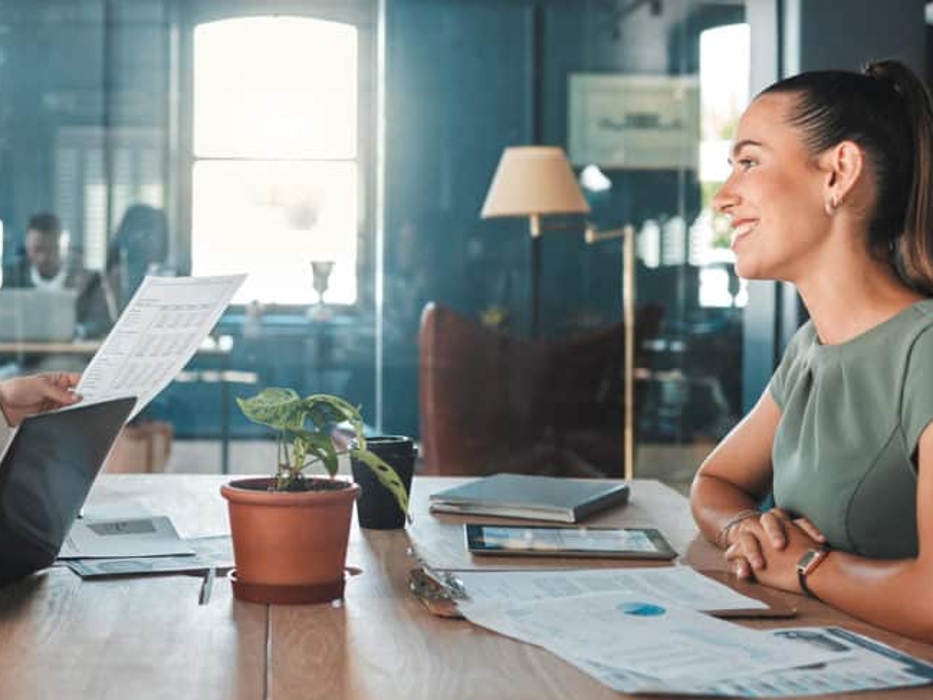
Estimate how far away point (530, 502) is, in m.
1.791
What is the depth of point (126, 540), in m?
1.572
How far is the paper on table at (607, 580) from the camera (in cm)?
131.2
